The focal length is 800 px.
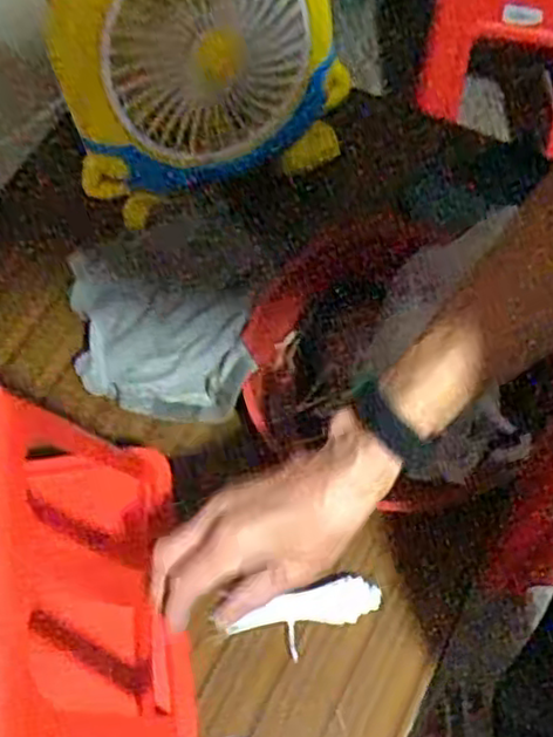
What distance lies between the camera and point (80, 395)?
727 millimetres

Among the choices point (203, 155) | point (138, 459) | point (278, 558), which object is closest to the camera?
point (278, 558)

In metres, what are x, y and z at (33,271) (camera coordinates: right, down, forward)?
(-0.227, -0.086, 0.830)

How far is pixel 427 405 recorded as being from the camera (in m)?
0.459

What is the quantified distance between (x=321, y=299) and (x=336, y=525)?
31.9 cm

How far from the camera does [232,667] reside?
0.616 meters

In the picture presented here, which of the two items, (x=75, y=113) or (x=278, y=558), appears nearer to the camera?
(x=278, y=558)

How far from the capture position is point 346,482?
0.463 meters

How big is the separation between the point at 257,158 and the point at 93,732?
0.558m

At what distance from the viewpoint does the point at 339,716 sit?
59.0cm

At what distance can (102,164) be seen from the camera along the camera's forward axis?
79.3 centimetres

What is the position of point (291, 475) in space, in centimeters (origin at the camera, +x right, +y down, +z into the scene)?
(0.9, 6.4, 47.8)

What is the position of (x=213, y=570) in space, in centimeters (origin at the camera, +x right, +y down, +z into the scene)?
(-3.7, 11.9, 46.8)

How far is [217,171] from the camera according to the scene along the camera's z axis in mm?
844

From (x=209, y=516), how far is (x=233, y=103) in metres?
0.458

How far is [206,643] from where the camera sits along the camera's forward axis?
24.48 inches

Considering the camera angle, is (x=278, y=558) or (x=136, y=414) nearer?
(x=278, y=558)

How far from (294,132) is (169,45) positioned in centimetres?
16.9

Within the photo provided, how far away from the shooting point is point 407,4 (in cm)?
109.0

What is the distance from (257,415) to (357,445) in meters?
0.213

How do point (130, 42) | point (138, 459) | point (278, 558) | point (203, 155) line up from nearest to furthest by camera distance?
point (278, 558), point (138, 459), point (130, 42), point (203, 155)

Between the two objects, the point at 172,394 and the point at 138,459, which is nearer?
the point at 138,459

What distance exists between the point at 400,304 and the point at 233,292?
0.150 metres
